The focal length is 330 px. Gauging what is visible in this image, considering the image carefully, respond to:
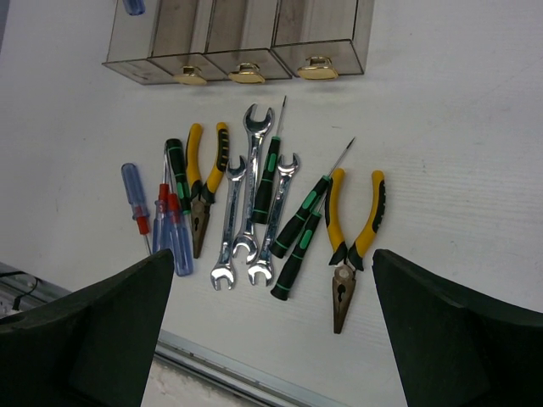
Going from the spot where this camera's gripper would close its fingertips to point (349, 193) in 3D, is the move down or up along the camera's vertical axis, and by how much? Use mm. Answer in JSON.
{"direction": "up", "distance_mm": 35}

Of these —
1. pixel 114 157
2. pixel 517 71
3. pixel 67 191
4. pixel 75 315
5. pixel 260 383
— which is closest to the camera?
pixel 75 315

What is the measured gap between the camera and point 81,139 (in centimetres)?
52.1

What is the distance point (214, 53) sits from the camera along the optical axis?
351 millimetres

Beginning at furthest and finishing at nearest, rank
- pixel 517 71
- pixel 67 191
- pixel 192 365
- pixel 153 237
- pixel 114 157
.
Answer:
pixel 67 191, pixel 114 157, pixel 153 237, pixel 192 365, pixel 517 71

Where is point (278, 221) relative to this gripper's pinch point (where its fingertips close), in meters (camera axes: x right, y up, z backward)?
(0.005, 0.006, -0.218)

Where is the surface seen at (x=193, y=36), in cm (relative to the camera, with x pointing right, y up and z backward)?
(-9.1, 18.8, -36.7)

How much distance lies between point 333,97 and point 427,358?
0.304 metres

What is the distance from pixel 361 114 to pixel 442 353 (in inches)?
11.36

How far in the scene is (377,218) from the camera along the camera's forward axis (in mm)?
312

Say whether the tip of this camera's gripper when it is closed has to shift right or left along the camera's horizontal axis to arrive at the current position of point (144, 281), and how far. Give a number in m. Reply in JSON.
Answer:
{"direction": "left", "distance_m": 0.044}

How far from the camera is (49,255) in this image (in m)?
0.528

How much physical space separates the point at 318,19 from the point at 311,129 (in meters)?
0.105

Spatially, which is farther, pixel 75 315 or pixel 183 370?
pixel 183 370

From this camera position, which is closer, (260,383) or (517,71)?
(517,71)

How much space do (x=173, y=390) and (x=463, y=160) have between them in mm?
406

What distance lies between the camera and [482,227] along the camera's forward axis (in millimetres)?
286

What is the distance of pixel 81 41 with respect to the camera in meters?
0.545

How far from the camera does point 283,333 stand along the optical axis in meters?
0.354

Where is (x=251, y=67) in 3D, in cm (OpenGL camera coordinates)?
(-2.6, 15.0, -36.1)

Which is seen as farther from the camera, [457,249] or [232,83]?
[232,83]

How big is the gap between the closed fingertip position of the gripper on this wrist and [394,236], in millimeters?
203

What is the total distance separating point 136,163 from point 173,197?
0.094 meters

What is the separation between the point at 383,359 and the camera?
310 millimetres

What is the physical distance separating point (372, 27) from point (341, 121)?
10.3 cm

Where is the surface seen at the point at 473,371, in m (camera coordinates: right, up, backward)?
(0.045, -0.038, -0.075)

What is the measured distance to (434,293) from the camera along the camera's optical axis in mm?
92
